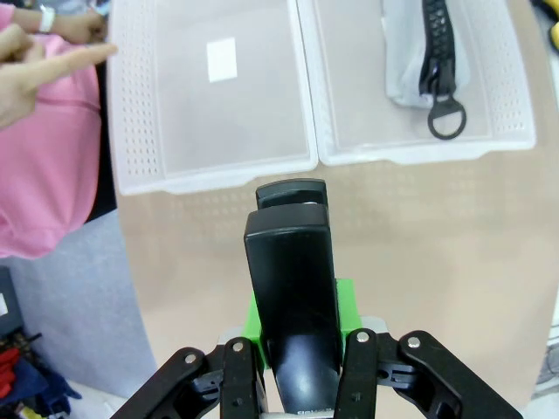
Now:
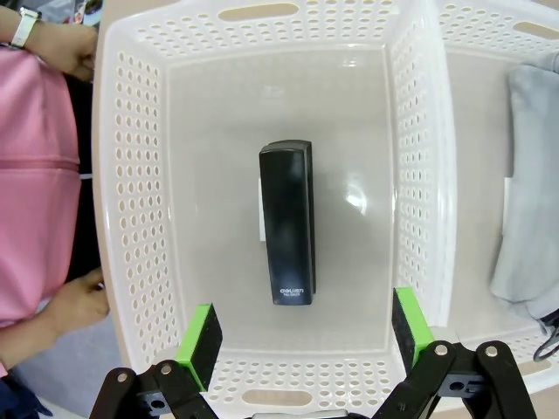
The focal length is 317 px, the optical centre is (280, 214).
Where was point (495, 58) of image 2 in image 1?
out of view
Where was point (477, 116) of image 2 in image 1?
out of view
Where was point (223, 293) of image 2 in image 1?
[188, 124]
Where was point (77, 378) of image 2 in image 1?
[104, 352]
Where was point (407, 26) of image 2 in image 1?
out of view
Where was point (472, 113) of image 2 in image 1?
out of view
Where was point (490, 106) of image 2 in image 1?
out of view
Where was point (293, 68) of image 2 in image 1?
out of view
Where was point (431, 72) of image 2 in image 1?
out of view
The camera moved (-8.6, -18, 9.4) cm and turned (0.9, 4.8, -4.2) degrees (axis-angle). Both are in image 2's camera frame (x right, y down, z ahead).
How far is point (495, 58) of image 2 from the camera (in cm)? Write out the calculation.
Same point in image 1: out of view, so can't triangulate
Estimated depth ≈ 20.7 cm
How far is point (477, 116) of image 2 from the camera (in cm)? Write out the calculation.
Same point in image 1: out of view, so can't triangulate
Estimated depth ≈ 21.8 cm
